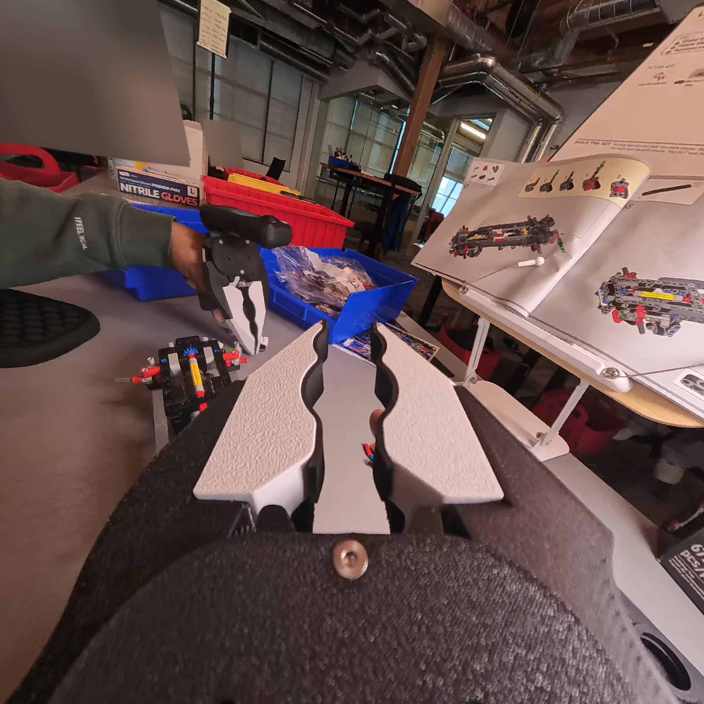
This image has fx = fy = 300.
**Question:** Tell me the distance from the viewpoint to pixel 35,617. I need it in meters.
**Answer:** roughly 0.162m

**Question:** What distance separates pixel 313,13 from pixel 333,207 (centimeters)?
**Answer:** roughly 252.8cm

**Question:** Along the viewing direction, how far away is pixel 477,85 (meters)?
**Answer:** roughly 4.534m

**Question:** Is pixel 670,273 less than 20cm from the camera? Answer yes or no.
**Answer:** no

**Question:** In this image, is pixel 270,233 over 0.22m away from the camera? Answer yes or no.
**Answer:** yes

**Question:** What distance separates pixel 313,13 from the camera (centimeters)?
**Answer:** roughly 418.9cm

